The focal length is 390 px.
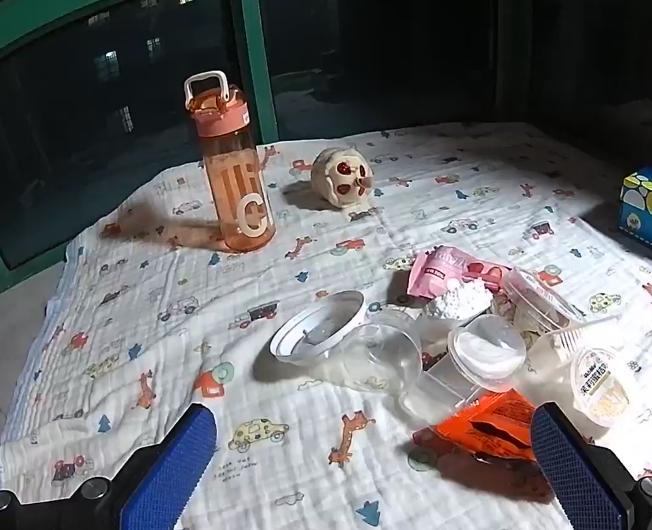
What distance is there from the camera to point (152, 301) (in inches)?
17.88

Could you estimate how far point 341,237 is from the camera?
0.507 metres

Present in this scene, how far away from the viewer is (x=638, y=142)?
22.53 inches

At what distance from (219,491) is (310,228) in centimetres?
36.8

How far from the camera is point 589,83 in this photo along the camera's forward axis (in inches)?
25.15

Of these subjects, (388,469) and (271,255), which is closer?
(388,469)

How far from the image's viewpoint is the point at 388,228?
510 mm

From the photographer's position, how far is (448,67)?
2.503 ft

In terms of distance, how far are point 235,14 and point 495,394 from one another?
26.35 inches

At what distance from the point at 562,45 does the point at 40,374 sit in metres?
1.128

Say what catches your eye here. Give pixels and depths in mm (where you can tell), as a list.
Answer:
- tipped clear plastic cup [377,354]
- beige skull-shaped toy [343,178]: 535 mm
- white cartoon-print cloth [307,499]: 233 mm
- white handle [225,86]: 387 mm
- pink snack packet [444,269]: 383 mm
- white ring-shaped lid [317,332]

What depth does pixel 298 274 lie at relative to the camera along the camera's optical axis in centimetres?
45.4

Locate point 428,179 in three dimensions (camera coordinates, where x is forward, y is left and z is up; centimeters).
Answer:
(62.6, -16.9, 14.5)

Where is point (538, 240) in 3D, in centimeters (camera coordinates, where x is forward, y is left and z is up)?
(44.4, -27.0, 3.6)

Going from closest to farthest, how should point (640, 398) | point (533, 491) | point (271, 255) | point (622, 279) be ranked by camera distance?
point (533, 491)
point (640, 398)
point (622, 279)
point (271, 255)

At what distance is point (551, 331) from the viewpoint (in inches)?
10.31

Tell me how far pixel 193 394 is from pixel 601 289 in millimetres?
435

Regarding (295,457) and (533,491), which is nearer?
(533,491)
